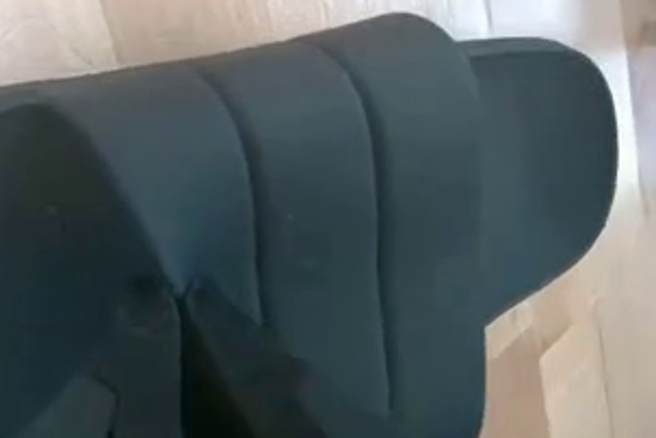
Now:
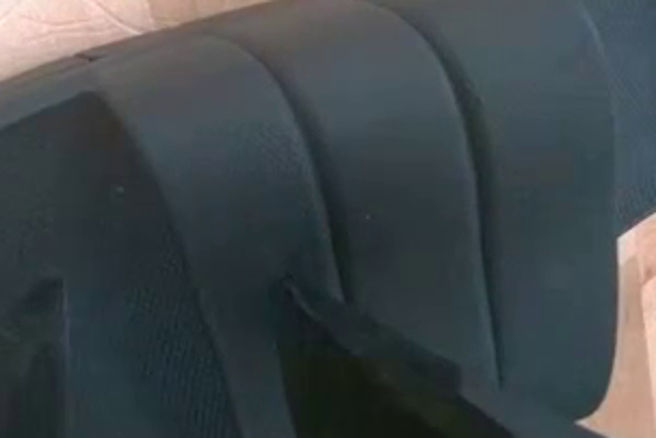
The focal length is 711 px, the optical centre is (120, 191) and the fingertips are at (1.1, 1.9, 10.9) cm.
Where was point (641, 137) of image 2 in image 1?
[521, 219]
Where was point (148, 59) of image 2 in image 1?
[100, 79]
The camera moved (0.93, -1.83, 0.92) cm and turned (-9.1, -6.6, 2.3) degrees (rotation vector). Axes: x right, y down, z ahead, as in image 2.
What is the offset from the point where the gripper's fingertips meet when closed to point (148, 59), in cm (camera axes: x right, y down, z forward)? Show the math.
In image 1: (100, 79)
Lens distortion: small
Without the rotation = (100, 79) rotated by (9.1, 6.6, -2.3) degrees = (176, -42)
Disparity in y = -42 - 59 = -101 px
Pixels from centre = -42 - 191 = -233 px
Depth = (focal length * move down - pixels from centre * move ahead) / disparity = (711 * (-1.83) - (-233) * 0.92) / (-101) = (-1301.13 - (-214.36)) / (-101) = -1086.77 / (-101) = 10.8 cm
Right of the camera = (x - centre x) * depth / focal length = (148 - 120) * 10.8 / 711 = 0.4 cm
Down from the camera = (y - centre y) * depth / focal length = (59 - 191) * 10.8 / 711 = -2.0 cm
Offset = (right, down, depth) - fingertips = (0.4, -2.0, 10.8) - (1.1, 1.9, 10.9) = (-0.7, -3.9, -0.1) cm
Between the fingers? no
